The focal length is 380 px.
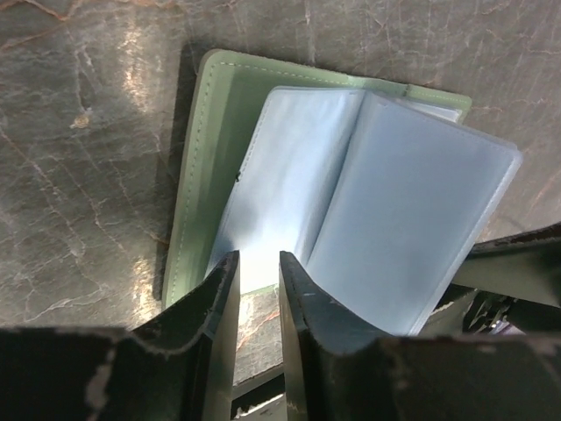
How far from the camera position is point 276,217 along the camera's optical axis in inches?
6.24

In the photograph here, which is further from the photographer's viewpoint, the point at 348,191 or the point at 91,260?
the point at 348,191

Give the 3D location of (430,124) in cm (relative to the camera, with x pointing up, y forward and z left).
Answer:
(2.9, 13.3, -5.2)

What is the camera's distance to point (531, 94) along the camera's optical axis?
10.00 inches

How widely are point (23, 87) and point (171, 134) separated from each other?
42 mm

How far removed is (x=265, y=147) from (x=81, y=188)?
0.203ft

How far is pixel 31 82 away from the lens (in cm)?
9.1

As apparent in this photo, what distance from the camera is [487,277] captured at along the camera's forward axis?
15.8 centimetres

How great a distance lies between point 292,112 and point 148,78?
0.165 ft

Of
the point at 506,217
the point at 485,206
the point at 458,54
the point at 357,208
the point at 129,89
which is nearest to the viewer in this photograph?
the point at 129,89

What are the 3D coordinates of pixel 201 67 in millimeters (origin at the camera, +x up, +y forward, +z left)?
(43, 113, 24)

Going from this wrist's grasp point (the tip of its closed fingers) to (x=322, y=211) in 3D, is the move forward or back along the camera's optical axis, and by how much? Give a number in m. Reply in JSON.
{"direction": "forward", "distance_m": 0.023}

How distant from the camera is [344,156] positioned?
16.1cm

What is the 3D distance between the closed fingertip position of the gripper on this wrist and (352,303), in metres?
0.045

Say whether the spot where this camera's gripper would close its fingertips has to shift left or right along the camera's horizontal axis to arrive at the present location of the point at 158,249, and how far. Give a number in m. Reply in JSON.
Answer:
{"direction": "left", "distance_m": 0.037}

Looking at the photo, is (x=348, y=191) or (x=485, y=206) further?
(x=348, y=191)

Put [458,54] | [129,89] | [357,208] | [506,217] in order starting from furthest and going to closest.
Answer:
[506,217]
[458,54]
[357,208]
[129,89]

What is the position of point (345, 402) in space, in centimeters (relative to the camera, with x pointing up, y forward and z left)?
(-2.2, 4.3, -0.7)

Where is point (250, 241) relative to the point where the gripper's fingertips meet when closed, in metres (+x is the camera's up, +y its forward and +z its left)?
(0.006, 0.008, 0.004)

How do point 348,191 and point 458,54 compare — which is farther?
point 458,54

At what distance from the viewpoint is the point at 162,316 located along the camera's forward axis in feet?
0.272

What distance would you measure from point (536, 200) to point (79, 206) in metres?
0.401

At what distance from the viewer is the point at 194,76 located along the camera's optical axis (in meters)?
0.116

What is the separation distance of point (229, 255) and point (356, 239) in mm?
53

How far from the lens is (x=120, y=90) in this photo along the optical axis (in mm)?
105

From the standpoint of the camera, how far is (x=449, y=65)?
0.616 ft

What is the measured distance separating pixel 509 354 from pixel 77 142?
110 mm
